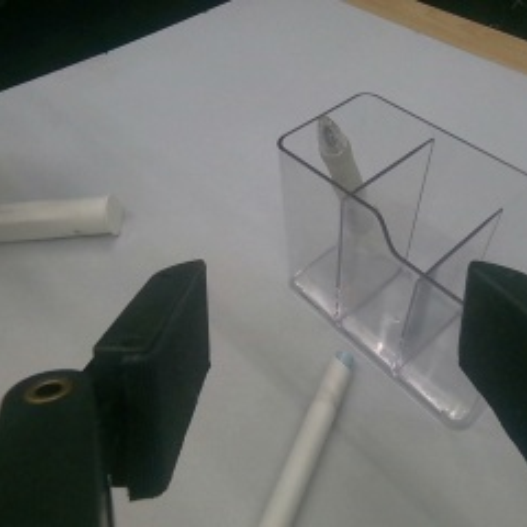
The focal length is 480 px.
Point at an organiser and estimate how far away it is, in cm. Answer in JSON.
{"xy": [407, 205], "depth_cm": 24.0}
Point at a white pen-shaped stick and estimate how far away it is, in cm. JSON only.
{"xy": [284, 503], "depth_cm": 20.6}
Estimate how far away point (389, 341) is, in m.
0.226
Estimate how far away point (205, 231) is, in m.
0.319
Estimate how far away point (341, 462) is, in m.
0.222
